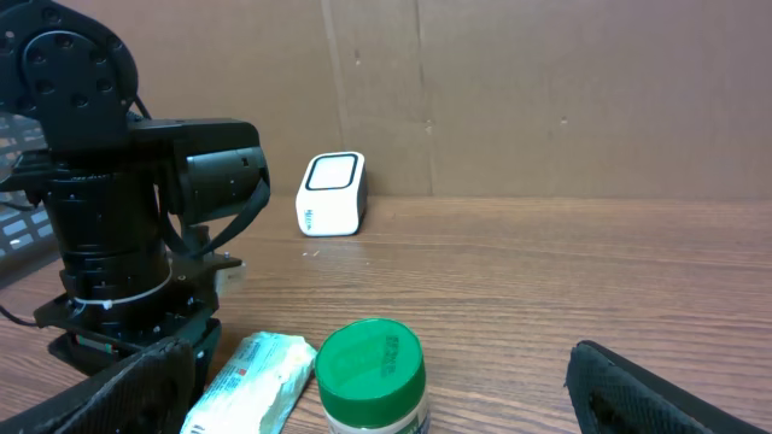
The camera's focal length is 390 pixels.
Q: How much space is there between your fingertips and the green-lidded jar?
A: 0.140 m
